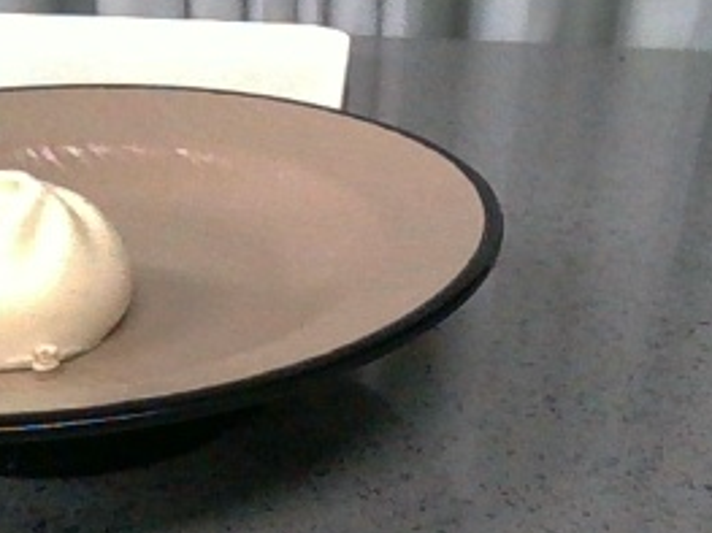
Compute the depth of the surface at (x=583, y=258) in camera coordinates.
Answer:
Somewhere near 388mm.
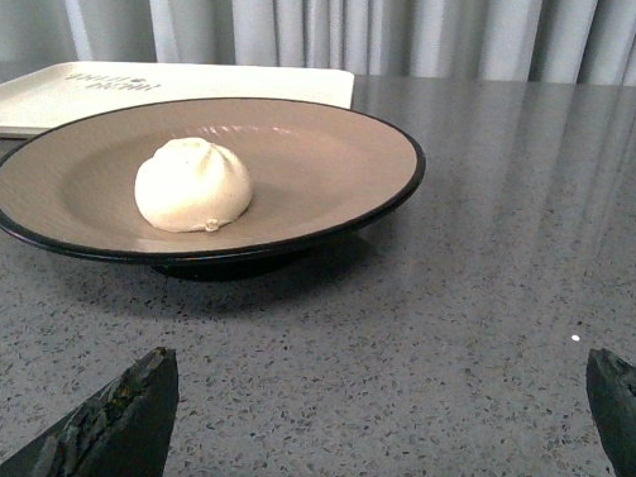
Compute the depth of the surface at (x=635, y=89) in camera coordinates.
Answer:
Somewhere near 645mm.
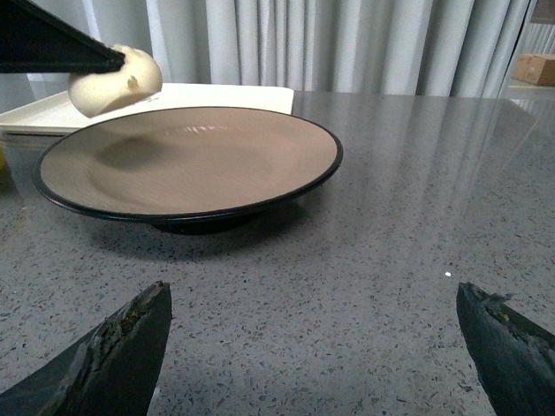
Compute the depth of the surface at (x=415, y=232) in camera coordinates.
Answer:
Somewhere near 262mm.
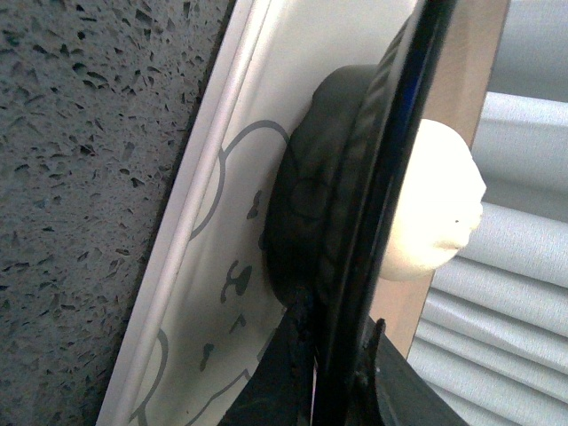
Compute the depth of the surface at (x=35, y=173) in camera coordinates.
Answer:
Somewhere near 64mm.
